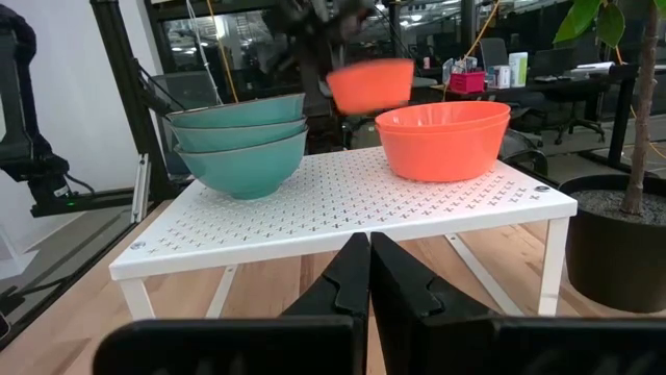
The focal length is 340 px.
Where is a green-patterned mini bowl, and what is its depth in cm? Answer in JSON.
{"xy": [244, 172], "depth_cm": 28.1}
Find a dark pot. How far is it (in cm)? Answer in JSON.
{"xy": [616, 248], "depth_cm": 28.8}
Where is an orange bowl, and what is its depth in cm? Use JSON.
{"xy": [414, 116], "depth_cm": 37.0}
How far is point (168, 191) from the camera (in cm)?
77.3
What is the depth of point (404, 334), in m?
0.067
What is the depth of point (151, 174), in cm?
74.9
